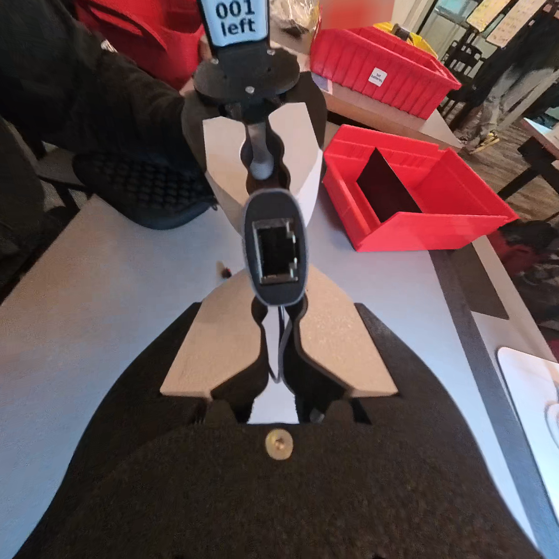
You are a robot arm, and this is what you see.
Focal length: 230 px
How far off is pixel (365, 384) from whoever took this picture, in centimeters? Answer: 6.5 centimeters
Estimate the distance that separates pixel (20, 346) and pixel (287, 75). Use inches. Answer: 12.2 inches
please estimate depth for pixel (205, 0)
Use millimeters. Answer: 138 millimeters
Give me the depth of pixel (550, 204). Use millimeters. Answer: 2972 millimeters
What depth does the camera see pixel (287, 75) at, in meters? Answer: 0.156 meters
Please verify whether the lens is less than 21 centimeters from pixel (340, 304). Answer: yes
